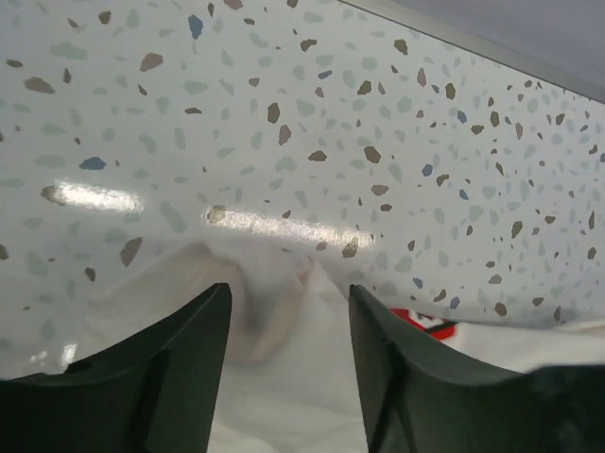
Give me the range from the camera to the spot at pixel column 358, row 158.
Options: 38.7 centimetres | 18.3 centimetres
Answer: 38.7 centimetres
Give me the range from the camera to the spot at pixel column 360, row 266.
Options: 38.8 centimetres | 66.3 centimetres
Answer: 38.8 centimetres
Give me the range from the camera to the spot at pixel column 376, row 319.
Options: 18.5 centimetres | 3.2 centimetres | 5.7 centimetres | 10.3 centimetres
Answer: 10.3 centimetres
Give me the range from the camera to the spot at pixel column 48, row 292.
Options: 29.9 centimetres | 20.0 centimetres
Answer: 29.9 centimetres
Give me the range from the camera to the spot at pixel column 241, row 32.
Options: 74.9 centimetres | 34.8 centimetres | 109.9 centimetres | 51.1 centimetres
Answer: 34.8 centimetres
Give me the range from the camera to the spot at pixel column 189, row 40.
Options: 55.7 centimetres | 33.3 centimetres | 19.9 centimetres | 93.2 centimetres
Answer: 33.3 centimetres
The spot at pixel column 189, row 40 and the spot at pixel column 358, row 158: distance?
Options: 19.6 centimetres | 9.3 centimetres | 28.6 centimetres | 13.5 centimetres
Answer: 19.6 centimetres
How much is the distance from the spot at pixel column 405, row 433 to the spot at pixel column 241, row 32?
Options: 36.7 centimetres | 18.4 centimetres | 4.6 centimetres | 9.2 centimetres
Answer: 36.7 centimetres
